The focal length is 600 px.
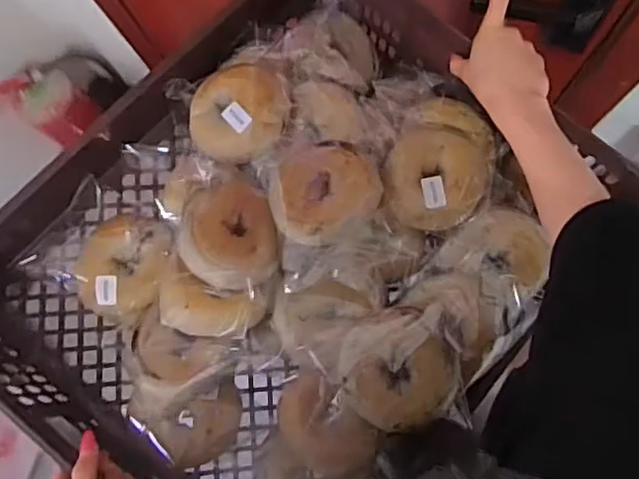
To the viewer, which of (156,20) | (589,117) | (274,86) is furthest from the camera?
(156,20)

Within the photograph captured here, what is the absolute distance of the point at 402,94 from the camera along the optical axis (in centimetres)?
64.9

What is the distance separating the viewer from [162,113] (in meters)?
0.692

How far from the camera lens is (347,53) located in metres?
0.703

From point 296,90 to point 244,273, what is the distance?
0.211m

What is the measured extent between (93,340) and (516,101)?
0.490 meters

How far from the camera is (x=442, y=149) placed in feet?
1.952

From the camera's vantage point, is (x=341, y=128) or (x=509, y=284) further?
(x=341, y=128)

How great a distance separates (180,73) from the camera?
68.2cm

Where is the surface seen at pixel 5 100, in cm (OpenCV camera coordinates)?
(-58.8, -26.1, 119.1)

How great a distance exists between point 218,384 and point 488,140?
377 mm

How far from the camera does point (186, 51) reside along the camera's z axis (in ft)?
2.212

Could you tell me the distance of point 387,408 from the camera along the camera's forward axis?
53.1 cm

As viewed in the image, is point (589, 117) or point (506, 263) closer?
point (506, 263)

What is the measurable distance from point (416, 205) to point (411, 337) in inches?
5.07

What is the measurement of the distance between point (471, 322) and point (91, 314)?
0.395 meters

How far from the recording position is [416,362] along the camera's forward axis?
539 mm

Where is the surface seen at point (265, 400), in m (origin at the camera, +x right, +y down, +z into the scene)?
(-0.056, 0.167, 0.635)

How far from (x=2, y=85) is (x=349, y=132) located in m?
0.845

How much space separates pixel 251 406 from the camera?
24.81 inches

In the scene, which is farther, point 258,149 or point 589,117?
point 589,117

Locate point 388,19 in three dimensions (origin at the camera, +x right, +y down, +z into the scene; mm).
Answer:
(79, -249, 681)

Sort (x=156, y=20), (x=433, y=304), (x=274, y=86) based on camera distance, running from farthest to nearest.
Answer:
1. (x=156, y=20)
2. (x=274, y=86)
3. (x=433, y=304)
